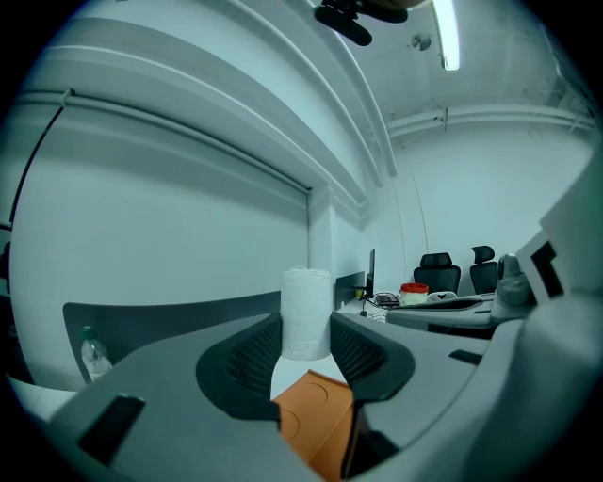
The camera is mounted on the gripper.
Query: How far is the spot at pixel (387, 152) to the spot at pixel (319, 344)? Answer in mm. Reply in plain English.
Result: The distance separating the spot at pixel (387, 152) and the spot at pixel (319, 344) is roughly 1433mm.
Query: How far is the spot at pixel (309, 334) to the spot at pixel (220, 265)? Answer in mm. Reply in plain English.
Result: The distance separating the spot at pixel (309, 334) and the spot at pixel (220, 265) is roughly 690mm.
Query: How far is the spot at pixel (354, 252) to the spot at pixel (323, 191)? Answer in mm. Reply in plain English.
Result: The distance separating the spot at pixel (354, 252) and the spot at pixel (323, 191) is roughly 802mm.
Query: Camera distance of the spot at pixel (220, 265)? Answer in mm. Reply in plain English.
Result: The range from the camera to the spot at pixel (220, 265) is 645mm.
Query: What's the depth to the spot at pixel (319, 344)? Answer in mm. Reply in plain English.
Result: The picture puts the spot at pixel (319, 344) at a depth of 89mm.
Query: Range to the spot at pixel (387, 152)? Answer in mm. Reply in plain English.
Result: The distance between the lens and the spot at pixel (387, 152) is 986mm.
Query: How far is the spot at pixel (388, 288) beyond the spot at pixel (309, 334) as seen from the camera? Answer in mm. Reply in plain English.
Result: The distance from the camera to the spot at pixel (388, 288) minus the distance to the spot at pixel (309, 334) comes out to 1564mm.
